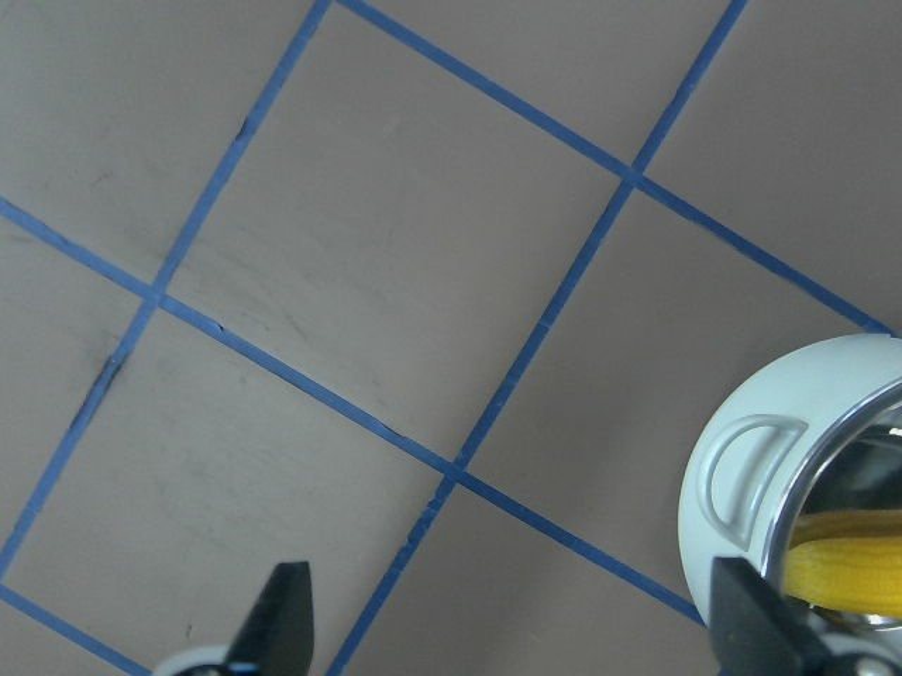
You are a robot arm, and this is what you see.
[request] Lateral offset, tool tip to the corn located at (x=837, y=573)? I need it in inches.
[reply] 8.2 inches right.
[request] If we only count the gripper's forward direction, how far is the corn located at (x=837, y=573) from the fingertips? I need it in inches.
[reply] 8.0 inches.
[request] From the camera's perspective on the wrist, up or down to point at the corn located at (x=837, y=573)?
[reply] Down.
